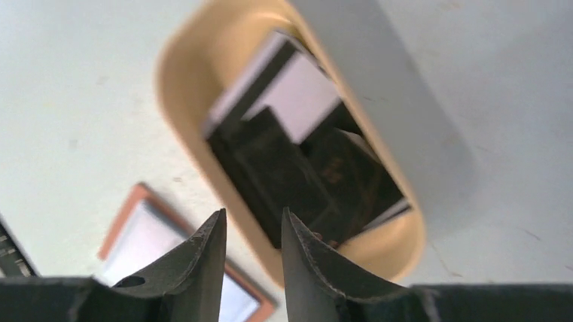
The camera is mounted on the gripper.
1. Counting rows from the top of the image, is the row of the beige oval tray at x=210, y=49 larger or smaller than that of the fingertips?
smaller
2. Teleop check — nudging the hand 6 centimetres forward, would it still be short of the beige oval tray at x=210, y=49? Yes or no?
yes
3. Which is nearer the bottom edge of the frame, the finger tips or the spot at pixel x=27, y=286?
the spot at pixel x=27, y=286
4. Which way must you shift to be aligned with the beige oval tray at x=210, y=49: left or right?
left
